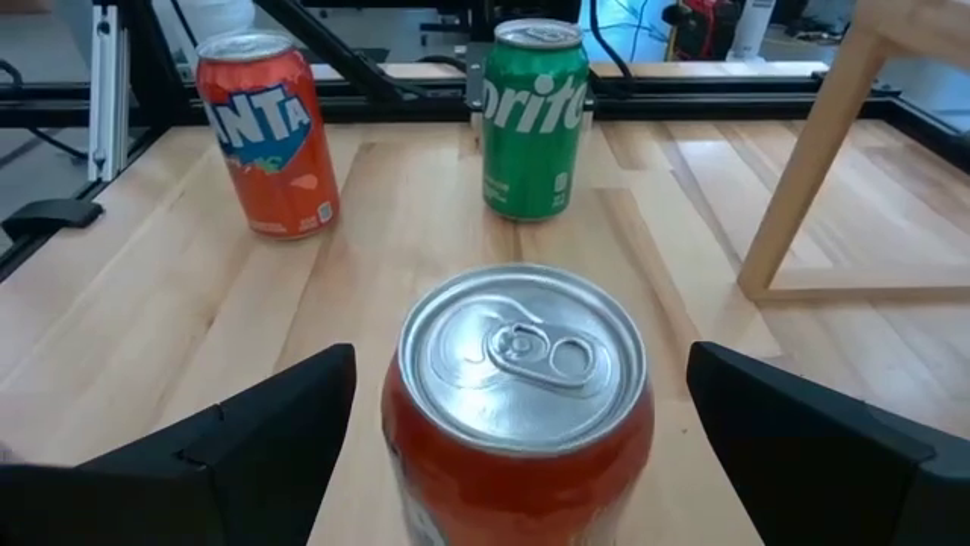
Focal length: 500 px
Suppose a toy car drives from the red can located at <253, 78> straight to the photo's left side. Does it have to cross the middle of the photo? No.
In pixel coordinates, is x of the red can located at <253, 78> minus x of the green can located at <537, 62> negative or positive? Negative.
